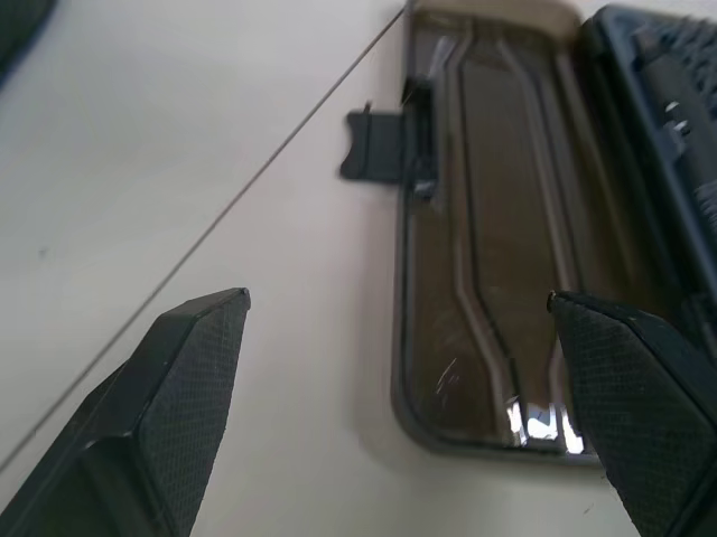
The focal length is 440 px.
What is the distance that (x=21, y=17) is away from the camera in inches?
6.72

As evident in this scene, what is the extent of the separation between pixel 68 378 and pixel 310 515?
7.1cm

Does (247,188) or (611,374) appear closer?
(611,374)

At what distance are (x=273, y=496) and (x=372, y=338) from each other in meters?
0.05

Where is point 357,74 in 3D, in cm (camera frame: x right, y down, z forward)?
(0.0, -8.6, 19.1)

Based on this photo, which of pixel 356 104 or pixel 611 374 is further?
pixel 356 104

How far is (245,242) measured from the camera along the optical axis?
140 millimetres

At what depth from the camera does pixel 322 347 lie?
12.3 centimetres

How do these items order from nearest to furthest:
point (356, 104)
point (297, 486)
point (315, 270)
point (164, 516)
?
point (164, 516) → point (297, 486) → point (315, 270) → point (356, 104)

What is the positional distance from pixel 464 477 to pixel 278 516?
4.6cm

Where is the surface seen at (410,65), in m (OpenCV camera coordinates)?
(0.022, -0.087, 0.186)

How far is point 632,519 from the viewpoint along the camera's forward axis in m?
0.07

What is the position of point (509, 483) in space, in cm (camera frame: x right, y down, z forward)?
(3.7, 5.3, 10.9)

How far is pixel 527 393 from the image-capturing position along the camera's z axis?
11.8cm

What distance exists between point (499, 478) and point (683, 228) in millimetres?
95

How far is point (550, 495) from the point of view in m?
0.11

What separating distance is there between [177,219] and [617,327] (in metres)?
0.13

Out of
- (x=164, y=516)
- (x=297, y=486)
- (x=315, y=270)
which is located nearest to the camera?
(x=164, y=516)

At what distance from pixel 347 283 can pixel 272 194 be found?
43mm

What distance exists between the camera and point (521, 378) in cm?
12.0

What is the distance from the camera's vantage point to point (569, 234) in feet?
0.49

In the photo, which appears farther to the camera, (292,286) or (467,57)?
(467,57)

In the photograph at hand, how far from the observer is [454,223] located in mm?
145
